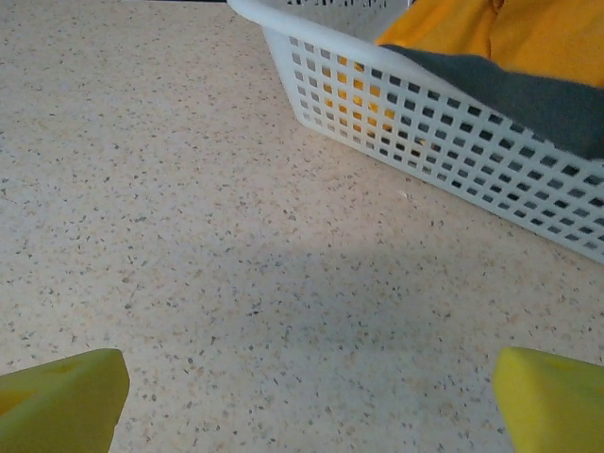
* **depth of point (377, 358):** 20 cm.
* **dark cloth position in the image:** (528, 99)
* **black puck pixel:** No black puck in view.
* **point (249, 317) observed depth:** 21 cm.
